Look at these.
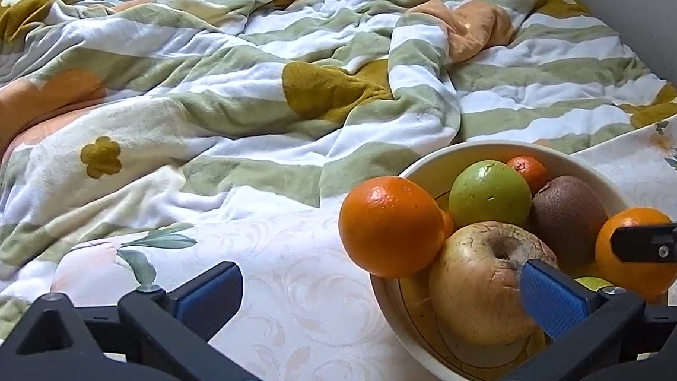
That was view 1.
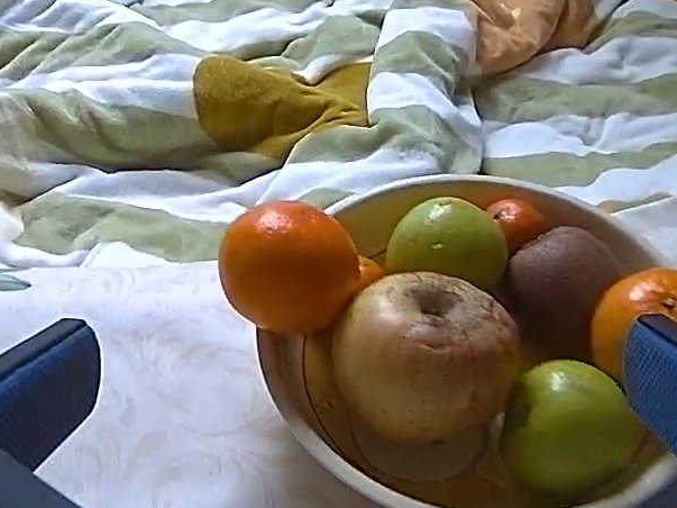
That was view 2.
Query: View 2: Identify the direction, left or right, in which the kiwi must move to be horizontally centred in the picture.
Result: Left
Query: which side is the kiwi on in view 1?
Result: Right
